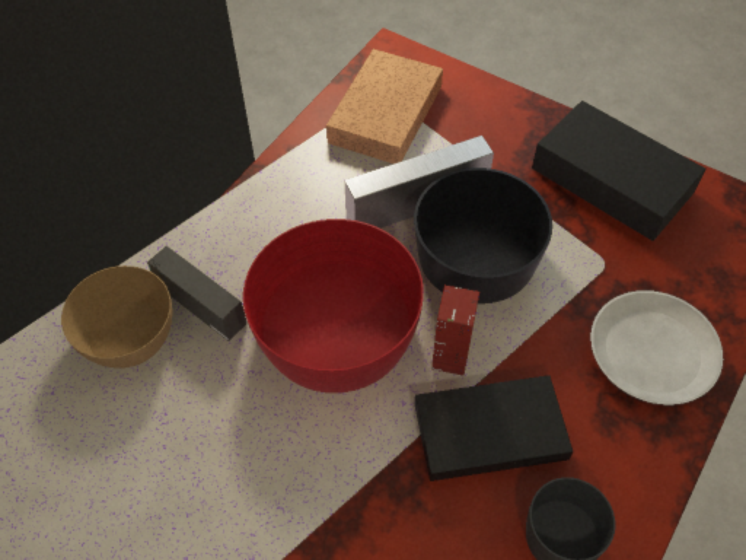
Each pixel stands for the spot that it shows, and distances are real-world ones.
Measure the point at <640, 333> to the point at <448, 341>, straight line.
21.8 cm

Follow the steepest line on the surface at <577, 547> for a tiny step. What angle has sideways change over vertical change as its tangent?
90 deg

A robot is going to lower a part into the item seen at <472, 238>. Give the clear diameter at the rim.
13.8 cm

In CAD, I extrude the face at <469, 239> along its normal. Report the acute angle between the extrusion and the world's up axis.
0 deg

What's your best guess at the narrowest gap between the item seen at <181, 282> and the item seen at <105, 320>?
0.6 cm

